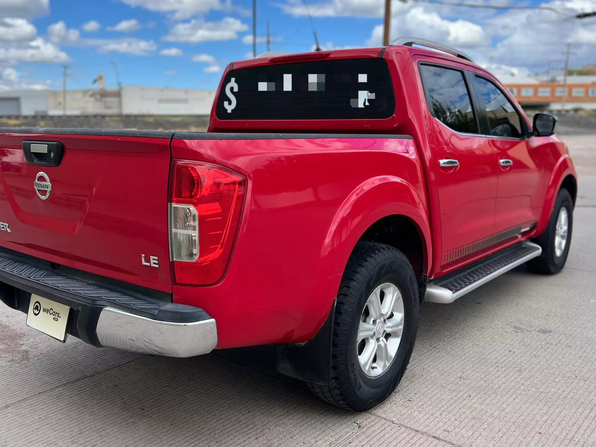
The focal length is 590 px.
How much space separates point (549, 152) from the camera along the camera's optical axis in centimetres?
540

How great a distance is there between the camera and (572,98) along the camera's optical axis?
79250 millimetres

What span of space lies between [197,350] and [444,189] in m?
1.96

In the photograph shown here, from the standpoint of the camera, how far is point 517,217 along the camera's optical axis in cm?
487

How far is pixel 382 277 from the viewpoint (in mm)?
3052

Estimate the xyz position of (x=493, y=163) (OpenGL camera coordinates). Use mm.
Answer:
(1405, 434, -4311)

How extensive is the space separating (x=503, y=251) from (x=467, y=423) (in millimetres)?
2242

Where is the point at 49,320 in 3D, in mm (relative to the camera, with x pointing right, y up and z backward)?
(-1197, -469, -2835)

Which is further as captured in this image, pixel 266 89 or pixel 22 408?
pixel 266 89

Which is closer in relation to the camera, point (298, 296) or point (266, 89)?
point (298, 296)

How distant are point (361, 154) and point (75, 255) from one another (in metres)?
1.46

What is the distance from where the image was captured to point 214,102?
478cm

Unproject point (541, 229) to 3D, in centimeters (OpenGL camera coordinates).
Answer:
(219, -5, -543)

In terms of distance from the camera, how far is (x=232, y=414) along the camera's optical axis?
3089 mm

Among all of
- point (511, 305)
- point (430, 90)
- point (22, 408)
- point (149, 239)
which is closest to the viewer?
point (149, 239)

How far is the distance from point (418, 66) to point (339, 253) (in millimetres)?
1598

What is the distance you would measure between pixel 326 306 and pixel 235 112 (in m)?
2.18

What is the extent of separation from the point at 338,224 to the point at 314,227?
15 cm

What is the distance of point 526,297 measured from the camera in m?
5.18

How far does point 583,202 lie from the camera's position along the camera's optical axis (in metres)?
10.7

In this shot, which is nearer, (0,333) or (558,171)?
(0,333)

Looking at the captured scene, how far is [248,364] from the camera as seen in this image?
3.65 meters

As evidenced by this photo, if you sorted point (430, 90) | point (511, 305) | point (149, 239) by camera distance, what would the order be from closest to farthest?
1. point (149, 239)
2. point (430, 90)
3. point (511, 305)
